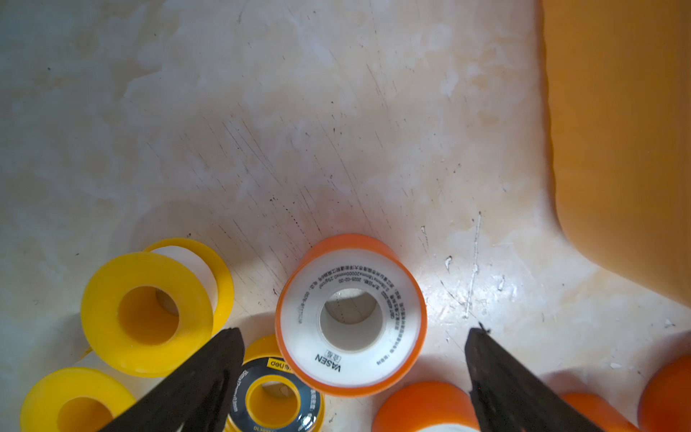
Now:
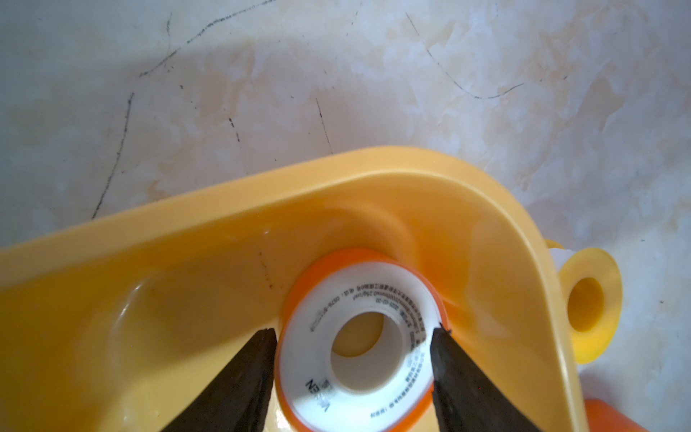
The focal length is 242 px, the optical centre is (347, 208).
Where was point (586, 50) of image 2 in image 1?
out of view
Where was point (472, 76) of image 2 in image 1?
out of view
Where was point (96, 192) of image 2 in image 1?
out of view
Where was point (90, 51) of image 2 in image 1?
out of view
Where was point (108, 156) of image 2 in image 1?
out of view
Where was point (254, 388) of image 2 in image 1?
on the gripper
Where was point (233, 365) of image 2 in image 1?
on the gripper
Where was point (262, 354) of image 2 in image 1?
on the gripper
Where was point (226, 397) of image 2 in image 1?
on the gripper
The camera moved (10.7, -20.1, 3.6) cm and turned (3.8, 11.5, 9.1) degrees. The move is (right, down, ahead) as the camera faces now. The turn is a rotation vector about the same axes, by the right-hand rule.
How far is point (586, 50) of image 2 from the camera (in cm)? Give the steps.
Same point in image 1: out of view, so can't triangulate
Estimated depth ≈ 14.2 cm
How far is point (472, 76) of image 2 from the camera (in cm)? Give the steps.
Same point in image 1: out of view, so can't triangulate
Estimated depth ≈ 12.5 cm
